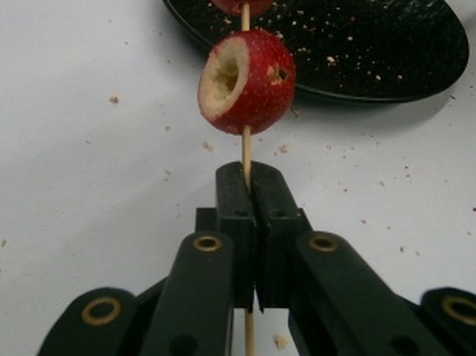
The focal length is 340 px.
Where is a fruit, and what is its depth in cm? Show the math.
Pixel: (245, 90)
Opposite edges: (246, 31), (246, 125)
Apparent size = 125 - 31 = 94 px
True size ≈ 2.3 cm
Distance from the camera = focal length * true size / apparent size = 340 * 2.3 / 94 = 8.3 cm
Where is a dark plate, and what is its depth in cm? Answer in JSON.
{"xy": [375, 37], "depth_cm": 22.5}
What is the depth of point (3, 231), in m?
0.126
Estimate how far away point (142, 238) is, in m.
0.132
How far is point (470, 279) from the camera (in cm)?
14.3
